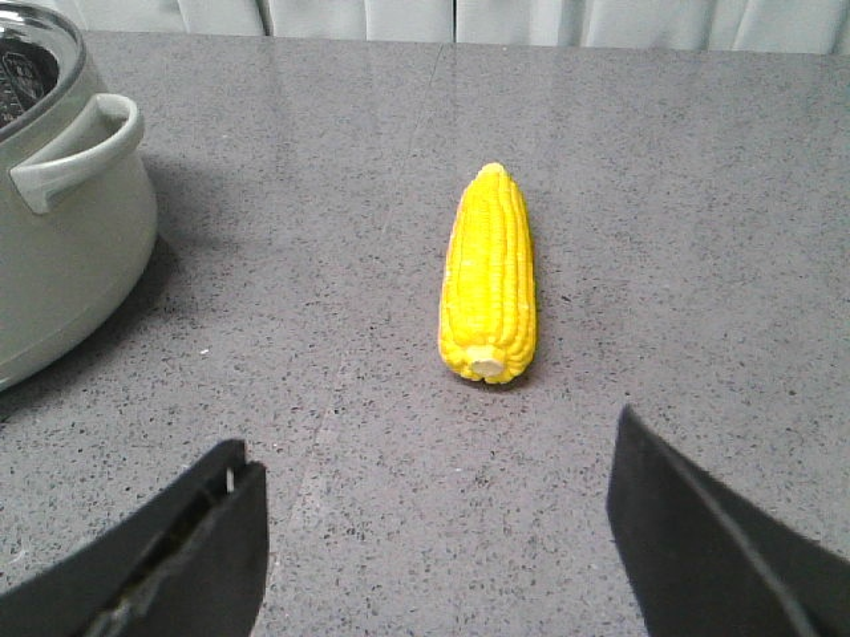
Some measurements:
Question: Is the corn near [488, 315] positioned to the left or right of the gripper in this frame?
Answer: Right

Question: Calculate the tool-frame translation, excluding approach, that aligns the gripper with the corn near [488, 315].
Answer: 0.029 meters to the right / 0.050 meters down

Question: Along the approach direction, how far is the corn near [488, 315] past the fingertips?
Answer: 0.207 meters

